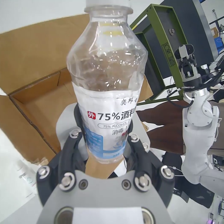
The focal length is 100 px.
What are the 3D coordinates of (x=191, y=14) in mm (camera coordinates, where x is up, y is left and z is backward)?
(862, -714, -829)

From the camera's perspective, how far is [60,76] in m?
0.333

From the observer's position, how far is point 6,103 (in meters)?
0.203

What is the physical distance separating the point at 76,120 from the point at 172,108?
775 millimetres

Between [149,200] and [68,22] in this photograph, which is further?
[68,22]

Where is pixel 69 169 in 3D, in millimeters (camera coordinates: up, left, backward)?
(-38, 28, -64)

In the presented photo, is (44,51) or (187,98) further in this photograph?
(187,98)

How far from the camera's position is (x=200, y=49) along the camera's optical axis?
3.158ft

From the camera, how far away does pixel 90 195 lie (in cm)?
5.2

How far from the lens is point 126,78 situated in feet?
0.231

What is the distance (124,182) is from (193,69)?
1.384 ft

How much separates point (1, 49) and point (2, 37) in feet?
0.077

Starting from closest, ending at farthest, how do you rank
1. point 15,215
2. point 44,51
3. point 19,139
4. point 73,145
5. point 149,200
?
point 149,200, point 73,145, point 19,139, point 44,51, point 15,215

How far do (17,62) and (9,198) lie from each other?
1.586 ft

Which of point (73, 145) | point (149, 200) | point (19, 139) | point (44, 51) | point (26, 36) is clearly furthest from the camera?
point (44, 51)

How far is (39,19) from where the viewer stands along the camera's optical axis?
902 mm

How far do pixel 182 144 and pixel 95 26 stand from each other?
0.753 metres

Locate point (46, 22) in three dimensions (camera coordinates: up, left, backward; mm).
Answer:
(203, 148, -207)

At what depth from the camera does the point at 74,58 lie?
0.221 ft

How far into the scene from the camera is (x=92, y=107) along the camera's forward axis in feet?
0.261

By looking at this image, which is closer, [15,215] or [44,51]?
[44,51]

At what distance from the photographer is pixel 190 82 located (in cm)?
35.5

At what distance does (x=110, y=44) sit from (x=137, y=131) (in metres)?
0.080
